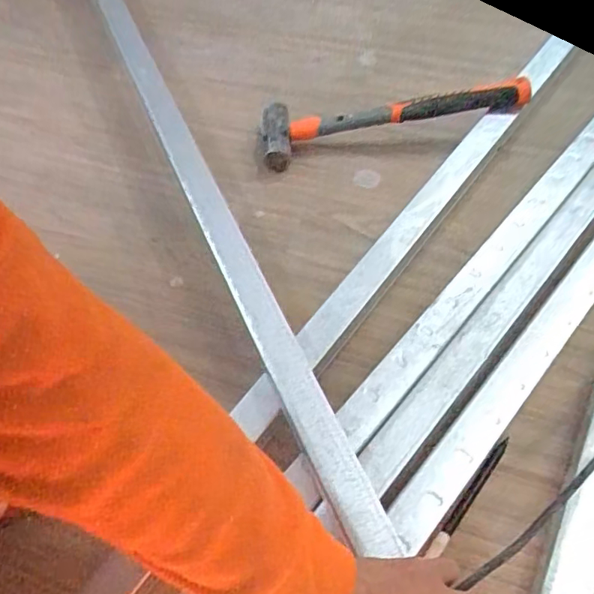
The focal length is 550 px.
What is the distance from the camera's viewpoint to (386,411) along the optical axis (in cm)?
51.0

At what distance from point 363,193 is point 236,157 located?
191mm

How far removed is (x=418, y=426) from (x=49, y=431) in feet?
1.176

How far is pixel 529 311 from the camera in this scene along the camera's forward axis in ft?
1.842

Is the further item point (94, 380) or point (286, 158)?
point (286, 158)

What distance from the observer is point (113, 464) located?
0.746ft

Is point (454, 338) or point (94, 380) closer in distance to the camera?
point (94, 380)

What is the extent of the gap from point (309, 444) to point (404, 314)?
216 mm

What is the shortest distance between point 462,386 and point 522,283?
14.2 cm

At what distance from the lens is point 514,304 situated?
0.565m

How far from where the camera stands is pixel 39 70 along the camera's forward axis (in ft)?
3.000

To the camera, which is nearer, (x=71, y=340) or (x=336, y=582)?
(x=71, y=340)

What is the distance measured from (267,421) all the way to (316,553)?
22.7cm

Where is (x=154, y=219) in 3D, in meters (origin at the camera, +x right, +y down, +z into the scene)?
(-0.184, -0.101, 0.707)

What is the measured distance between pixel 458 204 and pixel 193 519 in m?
0.542

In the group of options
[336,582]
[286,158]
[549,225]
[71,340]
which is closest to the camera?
[71,340]

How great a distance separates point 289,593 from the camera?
0.278 meters

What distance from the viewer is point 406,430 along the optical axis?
1.631 ft

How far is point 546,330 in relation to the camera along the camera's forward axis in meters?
0.544

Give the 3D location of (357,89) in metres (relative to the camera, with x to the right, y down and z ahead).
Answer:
(0.090, -0.311, 0.817)

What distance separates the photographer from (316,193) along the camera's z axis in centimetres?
69.5

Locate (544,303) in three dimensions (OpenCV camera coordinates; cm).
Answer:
(25.7, 0.7, 56.5)

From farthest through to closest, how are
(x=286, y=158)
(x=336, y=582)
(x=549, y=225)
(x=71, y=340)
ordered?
(x=286, y=158) → (x=549, y=225) → (x=336, y=582) → (x=71, y=340)
